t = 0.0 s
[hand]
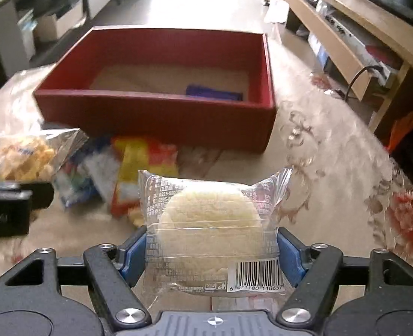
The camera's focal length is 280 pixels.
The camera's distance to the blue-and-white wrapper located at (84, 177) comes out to 27.4 centimetres.
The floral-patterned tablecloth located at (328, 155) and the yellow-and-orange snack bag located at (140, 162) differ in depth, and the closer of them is the yellow-and-orange snack bag.
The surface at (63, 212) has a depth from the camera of 26.3 centimetres.
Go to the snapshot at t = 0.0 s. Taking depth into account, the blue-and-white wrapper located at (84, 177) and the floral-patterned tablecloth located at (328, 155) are 28.2 centimetres apart.
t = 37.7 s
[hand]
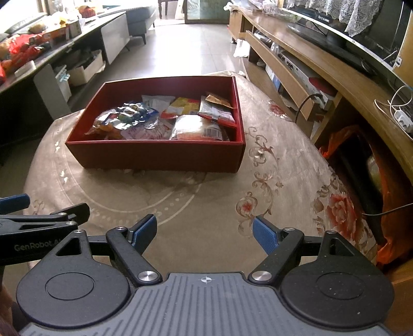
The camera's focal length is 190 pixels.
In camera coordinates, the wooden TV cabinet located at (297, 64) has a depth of 47.1 centimetres.
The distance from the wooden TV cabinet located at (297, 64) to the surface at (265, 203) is 46.7 centimetres.
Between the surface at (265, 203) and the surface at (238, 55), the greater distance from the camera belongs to the surface at (238, 55).
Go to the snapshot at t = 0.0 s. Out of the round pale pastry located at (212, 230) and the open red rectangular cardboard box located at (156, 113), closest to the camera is the round pale pastry.
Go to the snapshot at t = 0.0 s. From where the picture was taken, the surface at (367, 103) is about 44.4 centimetres away.
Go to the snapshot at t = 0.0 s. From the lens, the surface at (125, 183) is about 25.1 centimetres away.
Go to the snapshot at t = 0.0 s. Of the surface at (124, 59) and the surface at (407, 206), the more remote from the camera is the surface at (124, 59).
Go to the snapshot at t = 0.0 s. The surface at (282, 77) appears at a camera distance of 42.2 centimetres.
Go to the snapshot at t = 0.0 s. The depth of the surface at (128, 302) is 6.2 centimetres.
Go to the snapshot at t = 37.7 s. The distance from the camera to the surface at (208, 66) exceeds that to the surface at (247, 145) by 78.3 centimetres.
